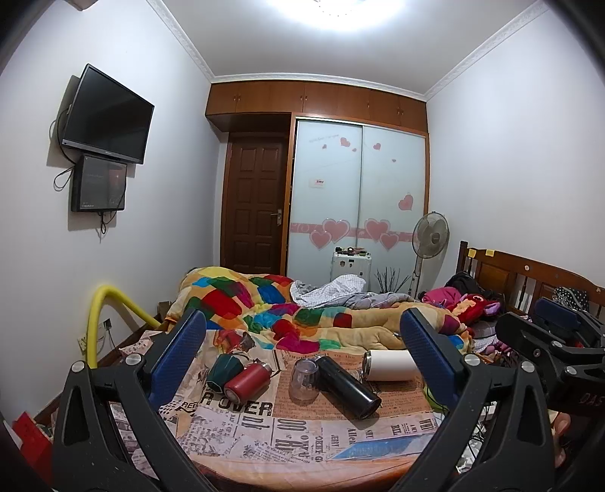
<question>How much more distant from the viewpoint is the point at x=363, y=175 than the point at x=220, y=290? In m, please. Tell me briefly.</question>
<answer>Close to 1.31 metres.</answer>
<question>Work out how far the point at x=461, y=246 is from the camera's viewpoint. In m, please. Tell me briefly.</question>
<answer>1.57 metres.</answer>
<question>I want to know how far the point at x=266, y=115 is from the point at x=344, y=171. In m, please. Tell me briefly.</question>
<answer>Around 1.08 metres.</answer>
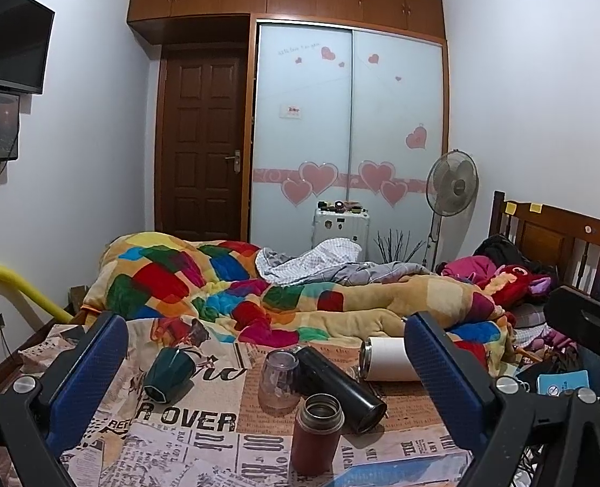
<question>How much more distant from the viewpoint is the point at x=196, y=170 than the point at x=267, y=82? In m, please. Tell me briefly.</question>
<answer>Close to 0.70 metres.</answer>
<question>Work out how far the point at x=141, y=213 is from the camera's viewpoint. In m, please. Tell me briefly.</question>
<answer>2.83 metres.</answer>
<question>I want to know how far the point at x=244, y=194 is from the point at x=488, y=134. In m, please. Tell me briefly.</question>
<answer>Around 1.75 metres.</answer>
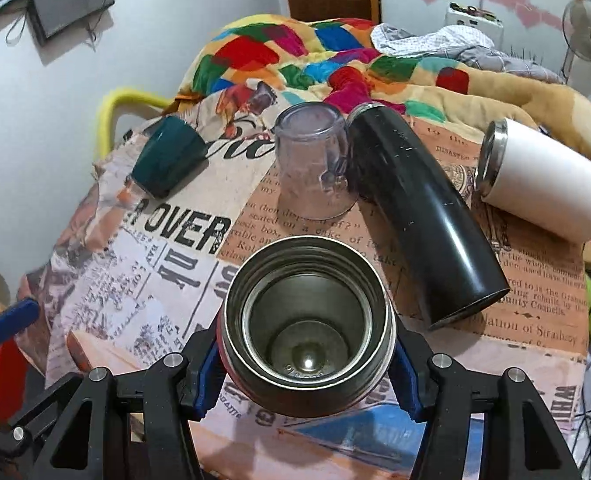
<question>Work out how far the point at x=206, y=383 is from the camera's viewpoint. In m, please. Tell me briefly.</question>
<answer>0.07 metres.</answer>
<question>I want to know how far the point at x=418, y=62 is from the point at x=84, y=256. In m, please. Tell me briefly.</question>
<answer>Around 0.85 metres.</answer>
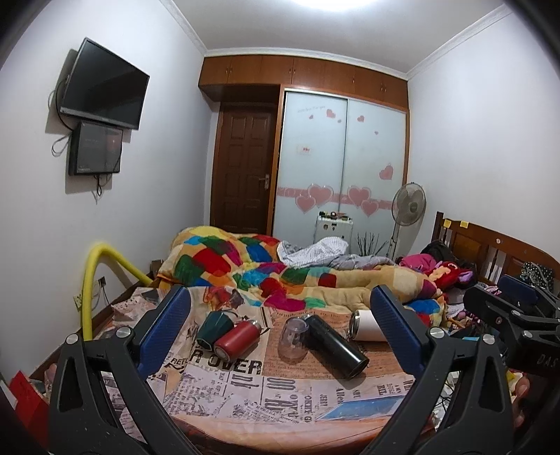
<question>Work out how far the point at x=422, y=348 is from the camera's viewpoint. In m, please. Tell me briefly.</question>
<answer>0.06 metres.</answer>
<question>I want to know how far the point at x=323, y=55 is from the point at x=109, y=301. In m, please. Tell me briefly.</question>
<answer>Around 3.15 metres.</answer>
